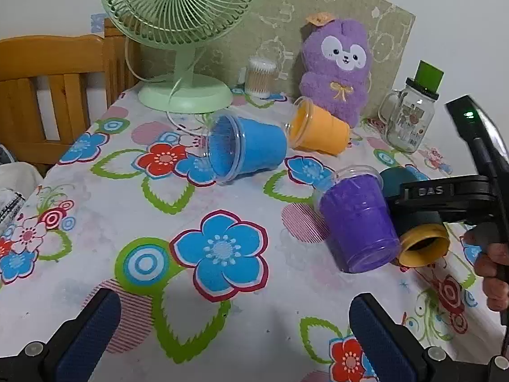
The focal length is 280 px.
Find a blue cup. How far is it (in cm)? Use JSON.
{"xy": [246, 150], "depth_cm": 27.2}
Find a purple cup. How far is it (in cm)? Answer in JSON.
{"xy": [358, 224], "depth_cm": 23.3}
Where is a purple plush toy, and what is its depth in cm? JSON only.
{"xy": [338, 69], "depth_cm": 42.3}
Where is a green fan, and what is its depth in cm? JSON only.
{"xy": [180, 10], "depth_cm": 28.1}
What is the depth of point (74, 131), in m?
0.599
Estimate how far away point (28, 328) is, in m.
0.152
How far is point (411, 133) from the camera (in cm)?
43.3
